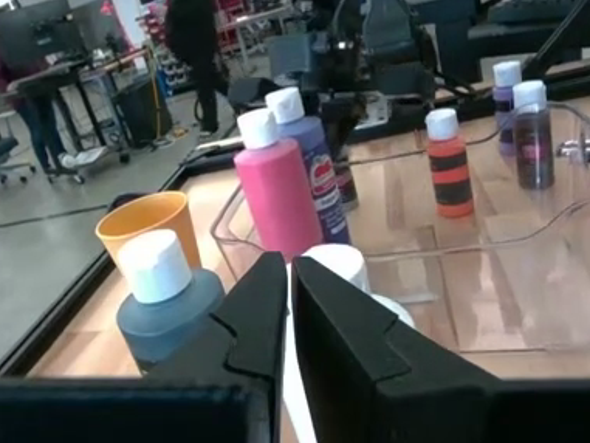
<question>Which one's closer to the fingers, the pink bottle at (270, 160) or the blue bottle at (301, 127)?</question>
<answer>The pink bottle.</answer>
